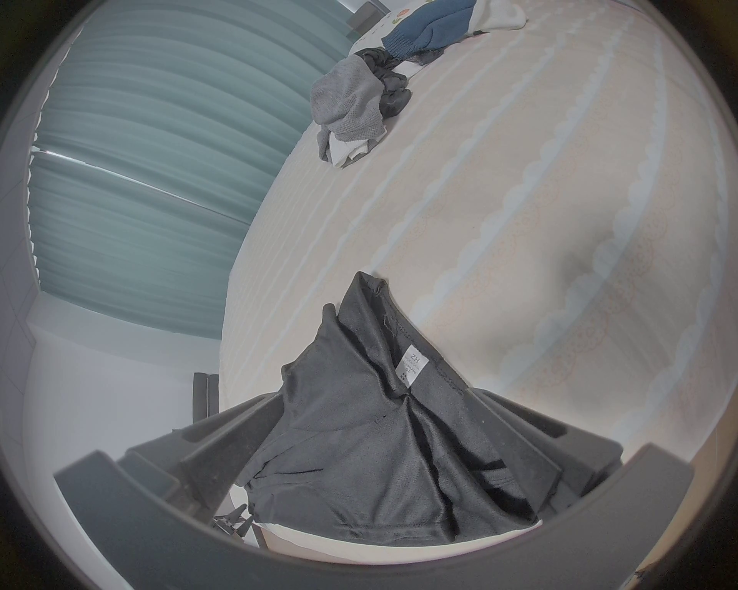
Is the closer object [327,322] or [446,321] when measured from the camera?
[446,321]

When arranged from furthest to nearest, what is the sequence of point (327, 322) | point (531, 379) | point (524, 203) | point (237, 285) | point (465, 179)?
point (237, 285)
point (327, 322)
point (465, 179)
point (524, 203)
point (531, 379)

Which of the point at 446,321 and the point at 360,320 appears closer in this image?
the point at 446,321

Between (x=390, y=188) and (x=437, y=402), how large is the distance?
8.77 inches

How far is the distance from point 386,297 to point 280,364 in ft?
0.797

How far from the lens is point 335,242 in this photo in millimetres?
272

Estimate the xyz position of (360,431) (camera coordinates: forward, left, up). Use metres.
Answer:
(0.157, 0.007, -0.122)

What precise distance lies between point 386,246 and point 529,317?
0.466 ft

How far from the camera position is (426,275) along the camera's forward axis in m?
0.160

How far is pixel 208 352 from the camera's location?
76.43 inches

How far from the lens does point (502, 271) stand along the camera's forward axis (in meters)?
0.118

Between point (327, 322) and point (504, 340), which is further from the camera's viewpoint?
point (327, 322)

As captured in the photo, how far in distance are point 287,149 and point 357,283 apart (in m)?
1.450

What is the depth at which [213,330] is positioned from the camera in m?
2.002

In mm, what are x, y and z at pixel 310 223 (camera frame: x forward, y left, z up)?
(360, 111, 138)

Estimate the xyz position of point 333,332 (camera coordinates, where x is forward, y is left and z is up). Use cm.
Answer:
(20.4, 3.6, -3.8)

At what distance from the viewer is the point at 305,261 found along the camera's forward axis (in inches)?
13.06

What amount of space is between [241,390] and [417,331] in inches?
22.41

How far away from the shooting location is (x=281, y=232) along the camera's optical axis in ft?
1.645

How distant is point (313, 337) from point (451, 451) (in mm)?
204

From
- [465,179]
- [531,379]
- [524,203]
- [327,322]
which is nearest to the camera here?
[531,379]

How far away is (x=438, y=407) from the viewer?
12.4cm

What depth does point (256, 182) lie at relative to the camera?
1.179 m
